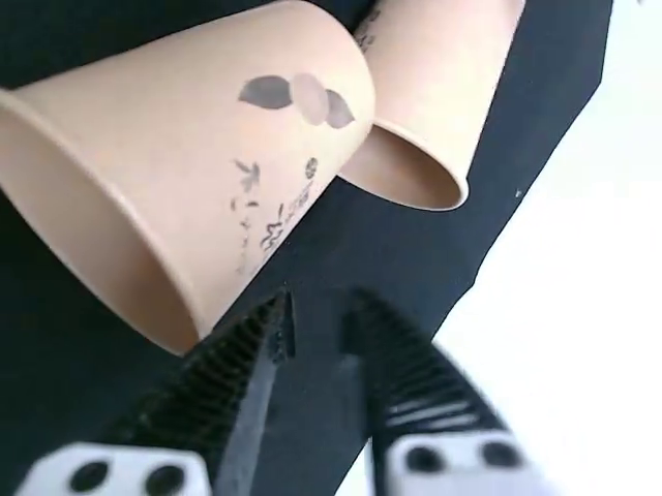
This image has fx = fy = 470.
**Question:** Is the spot at (527,267) farther from the camera than the fallen paper cup near (187,176), or is it the other way around?
**Answer:** spot at (527,267)

**Question:** In terms of depth, which comes first from the camera: the spot at (39,288) or the spot at (647,161)?
**Answer:** spot at (39,288)

**Question:** How far is the spot at (577,447) from where the picture was taken, in centimetres? Roughly is fine.
**Answer:** 42

**Question:** What's the distance from my viewpoint to the spot at (166,57), in centimetres? Roughly is fine.
**Answer:** 10

**Question:** If you stretched a string from the fallen paper cup near (187,176) straight to the spot at (84,100), how long would it be, in centimetres? Roughly is fine.
**Answer:** 2

